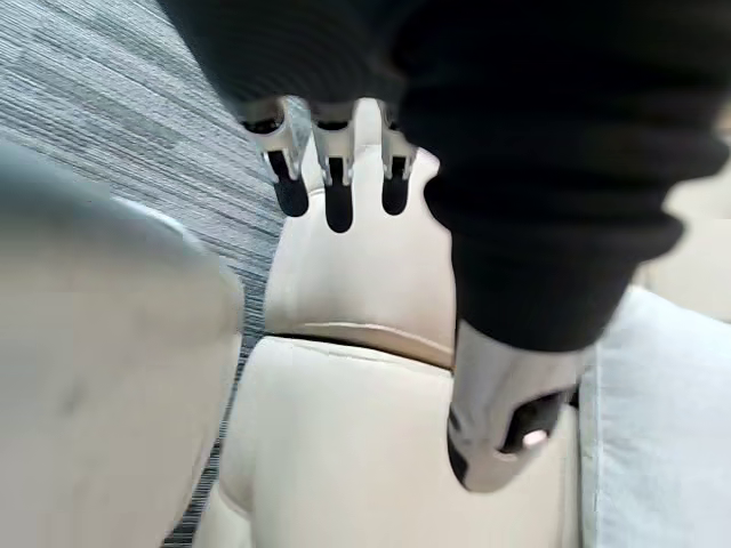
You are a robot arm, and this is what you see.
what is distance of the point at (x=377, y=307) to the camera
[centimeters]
Looks like 30.1 centimeters.
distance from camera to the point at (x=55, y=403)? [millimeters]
146 millimeters.
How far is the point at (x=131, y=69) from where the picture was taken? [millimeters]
527 millimeters or so.
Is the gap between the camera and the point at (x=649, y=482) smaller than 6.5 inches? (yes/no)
no
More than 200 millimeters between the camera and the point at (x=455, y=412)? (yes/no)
no
